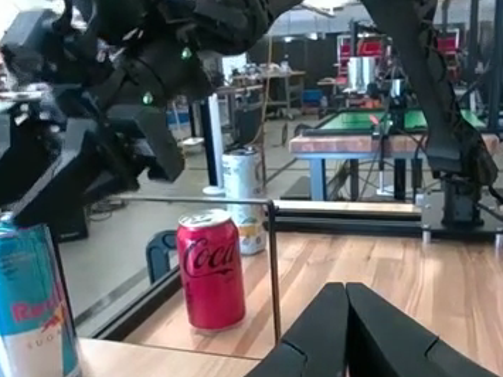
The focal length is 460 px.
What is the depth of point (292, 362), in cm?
6.7
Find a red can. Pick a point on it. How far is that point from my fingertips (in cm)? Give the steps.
Where the fingertips would meet: pixel (347, 305), depth ≈ 11.0 cm
Red can: pixel (208, 233), depth ≈ 46.7 cm
Ahead = object depth − fingertip depth = 46.7 − 11.0 = 35.7 cm
Right of the fingertips ≈ -10.7 cm
Down from the fingertips ≈ -1.1 cm
Total distance = √(ahead² + right² + down²) = √(35.7² + (-10.7)² + (-1.1)²) = 37.3 cm
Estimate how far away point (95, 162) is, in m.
0.306
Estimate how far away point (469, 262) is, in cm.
63.8
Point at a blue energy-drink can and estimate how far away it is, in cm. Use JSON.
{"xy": [7, 255], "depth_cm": 28.9}
